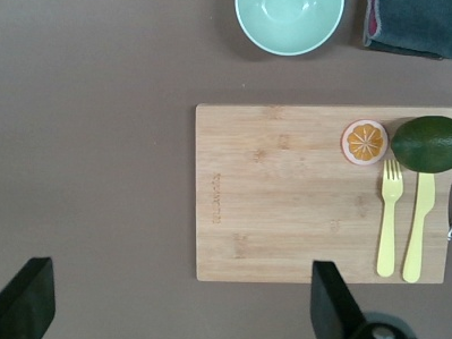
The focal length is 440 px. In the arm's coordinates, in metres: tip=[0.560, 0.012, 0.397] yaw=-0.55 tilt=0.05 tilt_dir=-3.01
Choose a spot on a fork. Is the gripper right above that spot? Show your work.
Fork: at (392, 184)
Going straight down, the gripper lands at: (215, 113)
Offset right in the picture ≈ 0.221 m
Offset up in the picture ≈ -0.089 m
Picture right, in the arm's axes = (cos(yaw), sin(yaw)) = (cos(-0.55), sin(-0.55)) = (0.853, -0.523)
Picture up, in the arm's axes = (-sin(yaw), cos(yaw)) = (0.523, 0.853)
Move = offset right × picture right + offset up × picture up = 0.221 × (0.853, -0.523) + (-0.089) × (0.523, 0.853) = (0.142, -0.192) m
Goal = tip + move = (0.560, 0.012) + (0.142, -0.192) = (0.702, -0.180) m
Length of the move = √(0.142² + (-0.192)²) = 0.239 m
Lined up (within 0.02 m)? 0.239 ≥ 0.02, so no
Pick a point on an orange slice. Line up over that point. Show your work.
Orange slice: at (365, 141)
Going straight down, the gripper lands at: (215, 113)
Offset right in the picture ≈ 0.185 m
Offset up in the picture ≈ -0.034 m
Picture right, in the arm's axes = (cos(yaw), sin(yaw)) = (cos(-0.55), sin(-0.55)) = (0.853, -0.523)
Picture up, in the arm's axes = (-sin(yaw), cos(yaw)) = (0.523, 0.853)
Move = offset right × picture right + offset up × picture up = 0.185 × (0.853, -0.523) + (-0.034) × (0.523, 0.853) = (0.140, -0.126) m
Goal = tip + move = (0.560, 0.012) + (0.140, -0.126) = (0.700, -0.114) m
Length of the move = √(0.140² + (-0.126)²) = 0.188 m
Lined up already (within 0.02 m)? 0.188 ≥ 0.02, so no
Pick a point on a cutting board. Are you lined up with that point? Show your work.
Cutting board: at (282, 203)
Going straight down, the gripper lands at: (215, 113)
Offset right in the picture ≈ 0.085 m
Offset up in the picture ≈ -0.118 m
Picture right, in the arm's axes = (cos(yaw), sin(yaw)) = (cos(-0.55), sin(-0.55)) = (0.853, -0.523)
Picture up, in the arm's axes = (-sin(yaw), cos(yaw)) = (0.523, 0.853)
Move = offset right × picture right + offset up × picture up = 0.085 × (0.853, -0.523) + (-0.118) × (0.523, 0.853) = (0.011, -0.145) m
Goal = tip + move = (0.560, 0.012) + (0.011, -0.145) = (0.571, -0.133) m
Length of the move = √(0.011² + (-0.145)²) = 0.145 m
Lined up (within 0.02 m)? 0.145 ≥ 0.02, so no
